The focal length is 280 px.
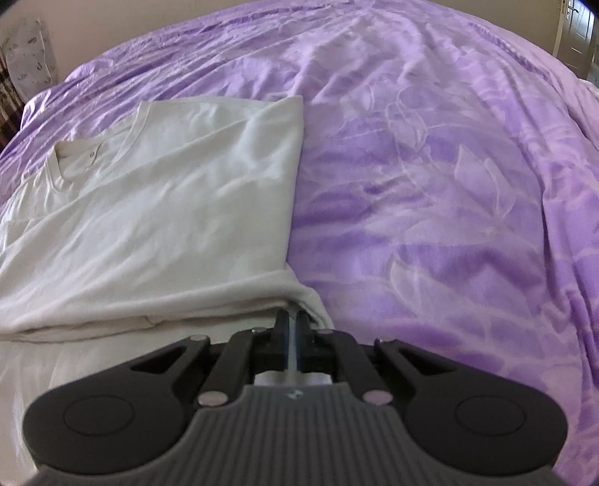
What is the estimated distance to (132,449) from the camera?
0.036m

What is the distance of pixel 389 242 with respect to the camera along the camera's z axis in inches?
6.73

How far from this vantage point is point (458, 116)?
231 millimetres

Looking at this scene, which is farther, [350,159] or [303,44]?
[303,44]

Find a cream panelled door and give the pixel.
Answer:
(577, 40)

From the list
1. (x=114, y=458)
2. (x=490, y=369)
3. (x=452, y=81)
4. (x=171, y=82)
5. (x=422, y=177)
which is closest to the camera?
(x=114, y=458)

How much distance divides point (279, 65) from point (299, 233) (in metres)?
0.272

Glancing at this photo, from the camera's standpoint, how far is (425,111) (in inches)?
9.31

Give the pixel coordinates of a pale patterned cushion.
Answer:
[27, 56]

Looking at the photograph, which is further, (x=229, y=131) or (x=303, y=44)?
(x=303, y=44)

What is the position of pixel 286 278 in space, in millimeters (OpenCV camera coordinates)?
(-5, 14, 140)

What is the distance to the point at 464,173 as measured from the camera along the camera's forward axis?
19.2 cm

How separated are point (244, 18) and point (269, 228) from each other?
767 millimetres

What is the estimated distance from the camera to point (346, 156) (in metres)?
0.219

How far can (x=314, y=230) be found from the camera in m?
0.188

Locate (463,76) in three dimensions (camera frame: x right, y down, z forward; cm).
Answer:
(22.6, -23.7, 27.2)

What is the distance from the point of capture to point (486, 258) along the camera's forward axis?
15.2cm

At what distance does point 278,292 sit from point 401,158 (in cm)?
15.3

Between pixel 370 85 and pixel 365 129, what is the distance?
90 mm
